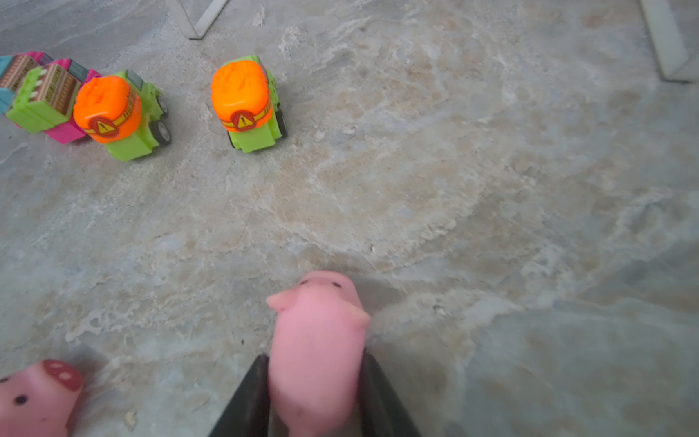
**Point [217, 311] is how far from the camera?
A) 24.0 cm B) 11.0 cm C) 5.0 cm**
B) 11.0 cm

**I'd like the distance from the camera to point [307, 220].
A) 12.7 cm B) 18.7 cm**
A) 12.7 cm

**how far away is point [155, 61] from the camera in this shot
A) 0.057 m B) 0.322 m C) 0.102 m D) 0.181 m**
D) 0.181 m

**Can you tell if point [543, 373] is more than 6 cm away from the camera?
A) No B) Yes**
B) Yes

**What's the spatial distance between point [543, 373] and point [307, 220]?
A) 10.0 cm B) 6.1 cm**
A) 10.0 cm

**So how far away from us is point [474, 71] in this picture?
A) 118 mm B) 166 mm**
B) 166 mm

